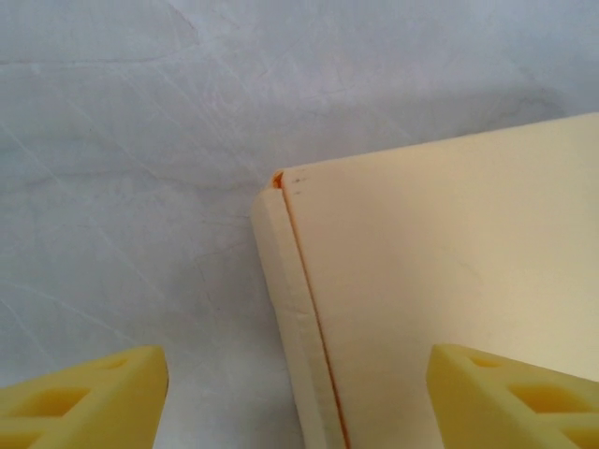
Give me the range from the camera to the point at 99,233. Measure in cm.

13.1cm.

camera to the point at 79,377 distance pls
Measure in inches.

2.9in.

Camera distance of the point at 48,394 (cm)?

7.0cm.

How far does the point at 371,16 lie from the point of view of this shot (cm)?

16.8cm.

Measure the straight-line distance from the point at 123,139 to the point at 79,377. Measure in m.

0.092m.

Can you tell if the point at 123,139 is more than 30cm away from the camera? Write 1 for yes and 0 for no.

0

